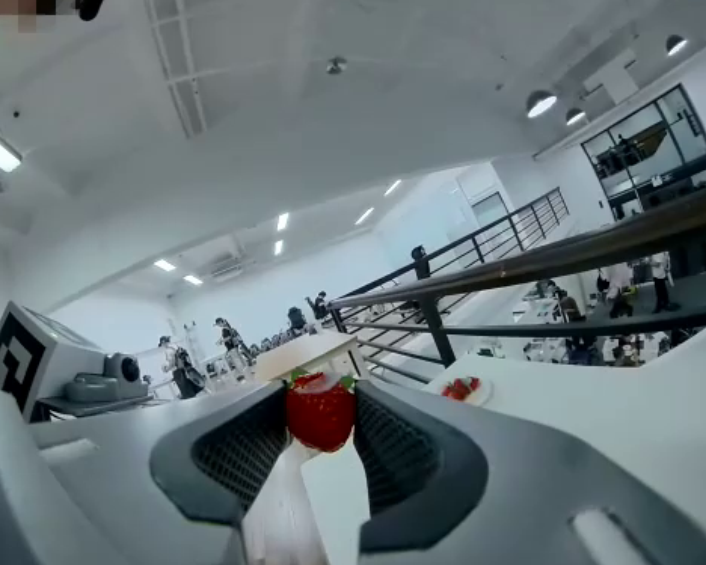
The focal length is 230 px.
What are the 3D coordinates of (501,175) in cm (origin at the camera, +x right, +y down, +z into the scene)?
(349.8, -242.0, 456.9)

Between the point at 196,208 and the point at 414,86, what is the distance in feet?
12.941

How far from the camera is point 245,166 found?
7.312ft

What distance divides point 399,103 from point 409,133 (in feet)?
1.929

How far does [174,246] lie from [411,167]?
3.222m

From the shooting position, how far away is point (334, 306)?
231.0 centimetres

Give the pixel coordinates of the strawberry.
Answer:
(320, 418)

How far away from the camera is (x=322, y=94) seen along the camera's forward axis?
8.559ft

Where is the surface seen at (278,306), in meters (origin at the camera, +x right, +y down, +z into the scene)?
(-2.271, 0.754, 6.690)

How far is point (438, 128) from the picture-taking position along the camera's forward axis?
3398mm

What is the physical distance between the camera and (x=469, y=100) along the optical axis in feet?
12.284

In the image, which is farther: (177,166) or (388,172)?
(388,172)

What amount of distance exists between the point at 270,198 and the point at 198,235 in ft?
2.921

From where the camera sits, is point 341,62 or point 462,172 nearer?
point 341,62

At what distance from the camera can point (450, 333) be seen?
3.169 ft

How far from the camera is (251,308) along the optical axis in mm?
6432

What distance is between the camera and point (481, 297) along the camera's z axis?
11.204 ft

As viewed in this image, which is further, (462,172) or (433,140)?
(462,172)
